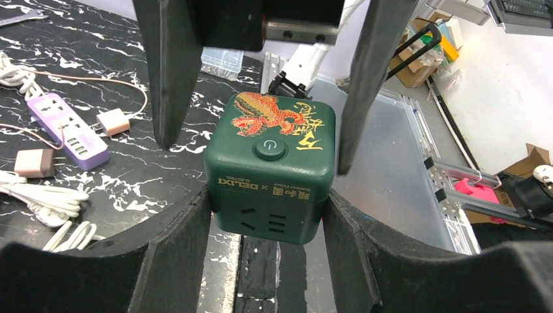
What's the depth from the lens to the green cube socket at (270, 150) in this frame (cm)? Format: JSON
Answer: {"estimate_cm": 11.6}
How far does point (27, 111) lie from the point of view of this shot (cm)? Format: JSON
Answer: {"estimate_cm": 49.7}
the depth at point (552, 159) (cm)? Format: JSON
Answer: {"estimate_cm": 175.1}
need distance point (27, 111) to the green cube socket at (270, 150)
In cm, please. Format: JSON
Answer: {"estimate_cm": 58.5}
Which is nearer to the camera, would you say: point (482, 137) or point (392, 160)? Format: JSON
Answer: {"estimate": "point (392, 160)"}
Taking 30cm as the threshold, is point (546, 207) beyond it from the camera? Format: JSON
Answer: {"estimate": true}
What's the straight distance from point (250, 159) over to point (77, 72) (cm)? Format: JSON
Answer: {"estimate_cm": 64.2}
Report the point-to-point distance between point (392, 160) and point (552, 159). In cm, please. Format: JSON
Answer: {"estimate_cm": 173.2}
